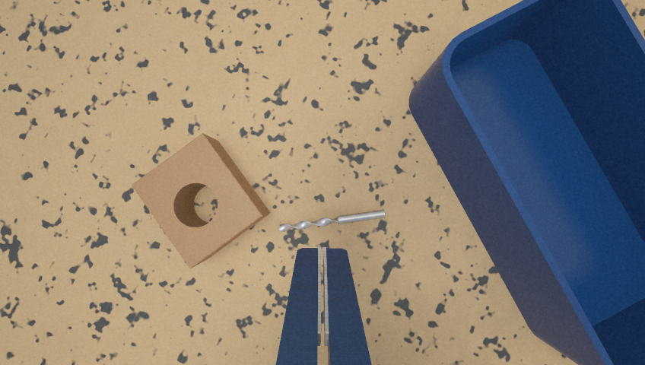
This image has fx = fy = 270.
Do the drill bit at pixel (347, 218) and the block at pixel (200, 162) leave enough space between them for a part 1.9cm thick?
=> no
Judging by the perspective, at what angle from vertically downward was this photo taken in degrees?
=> 3 degrees
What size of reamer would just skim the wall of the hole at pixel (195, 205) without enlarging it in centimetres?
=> 2.7cm
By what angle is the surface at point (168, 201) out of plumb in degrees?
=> 90 degrees
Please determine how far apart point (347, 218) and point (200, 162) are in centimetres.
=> 9.8cm
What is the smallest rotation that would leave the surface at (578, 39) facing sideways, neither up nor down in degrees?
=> 0 degrees
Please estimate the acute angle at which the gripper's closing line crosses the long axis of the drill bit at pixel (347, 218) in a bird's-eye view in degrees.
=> 9 degrees
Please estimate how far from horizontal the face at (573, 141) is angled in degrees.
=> 0 degrees
